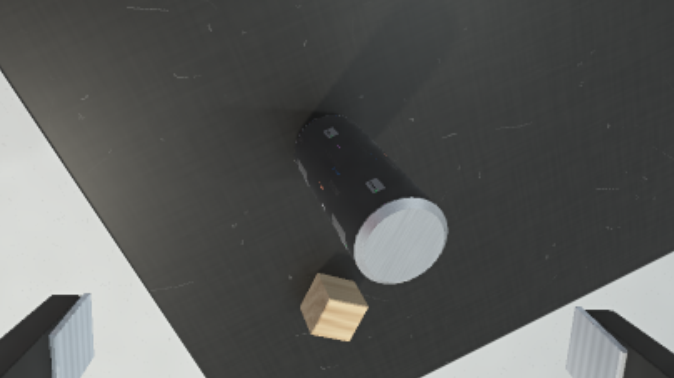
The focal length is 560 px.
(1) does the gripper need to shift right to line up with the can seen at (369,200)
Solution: Yes.
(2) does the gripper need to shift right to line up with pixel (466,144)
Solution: Yes.
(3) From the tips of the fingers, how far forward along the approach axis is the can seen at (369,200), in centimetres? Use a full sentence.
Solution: Looking down the gripper's axis, the fingertips are behind the can seen at (369,200) by 16.8 cm.
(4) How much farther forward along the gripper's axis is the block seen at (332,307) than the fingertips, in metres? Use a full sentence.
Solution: The remaining forward travel before the fingers are even with the block seen at (332,307) is 0.281 m.
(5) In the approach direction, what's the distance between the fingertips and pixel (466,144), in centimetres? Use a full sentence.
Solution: The forward offset of pixel (466,144) from the gripper's fingertips along the gripper's pointing direction is 31.9 cm.
